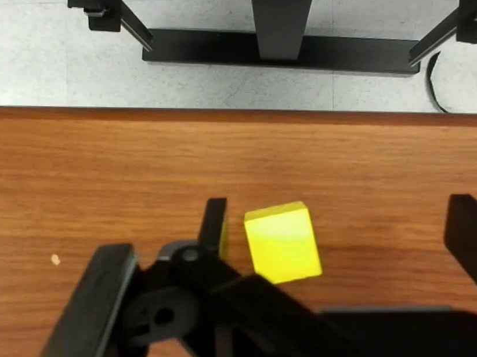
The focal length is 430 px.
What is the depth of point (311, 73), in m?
0.96
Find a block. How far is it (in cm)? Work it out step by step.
Location: (284, 247)
Edge pixels: (273, 205), (290, 281)
Span in pixels = sqrt((290 - 273)^2 + (281 - 205)^2) = 78 px
Physical span ≈ 3.8 cm
Distance from the camera = focal length * physical span / span in pixels = 430 * 3.8 / 78 = 20.9 cm
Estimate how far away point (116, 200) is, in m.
0.23
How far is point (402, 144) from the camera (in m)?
0.22
